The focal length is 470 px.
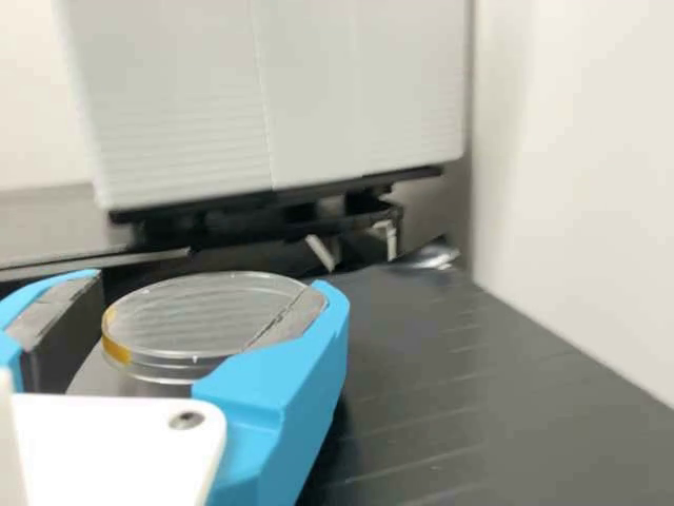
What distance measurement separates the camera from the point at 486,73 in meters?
0.411

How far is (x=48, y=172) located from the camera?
0.875m

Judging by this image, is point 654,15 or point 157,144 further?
point 157,144

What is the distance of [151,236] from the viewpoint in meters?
0.420

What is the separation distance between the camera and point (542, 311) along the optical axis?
1.325 ft

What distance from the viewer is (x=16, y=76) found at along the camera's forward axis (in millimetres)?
820

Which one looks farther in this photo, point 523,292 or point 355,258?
point 355,258

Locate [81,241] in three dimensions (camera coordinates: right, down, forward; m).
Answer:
(-0.227, -0.009, 0.427)

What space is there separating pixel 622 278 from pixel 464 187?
185 millimetres

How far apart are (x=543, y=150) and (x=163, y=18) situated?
0.942 feet

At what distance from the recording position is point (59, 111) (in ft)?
2.792

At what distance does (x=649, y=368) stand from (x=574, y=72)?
205mm

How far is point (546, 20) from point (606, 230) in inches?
6.11

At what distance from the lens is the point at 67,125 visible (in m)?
0.861

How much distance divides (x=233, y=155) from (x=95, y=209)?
30.4 centimetres

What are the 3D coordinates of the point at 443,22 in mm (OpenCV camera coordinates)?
(88, -188, 391)

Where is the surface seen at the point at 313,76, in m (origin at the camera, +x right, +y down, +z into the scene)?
(-0.017, -0.132, 0.358)

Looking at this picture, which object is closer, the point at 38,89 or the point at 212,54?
the point at 212,54

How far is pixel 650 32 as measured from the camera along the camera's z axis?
27.2 centimetres

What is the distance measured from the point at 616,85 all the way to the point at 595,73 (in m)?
0.019

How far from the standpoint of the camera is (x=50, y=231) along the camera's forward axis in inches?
18.83

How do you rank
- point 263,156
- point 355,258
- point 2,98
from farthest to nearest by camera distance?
point 2,98
point 355,258
point 263,156

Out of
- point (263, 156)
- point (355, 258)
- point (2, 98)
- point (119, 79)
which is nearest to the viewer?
point (119, 79)
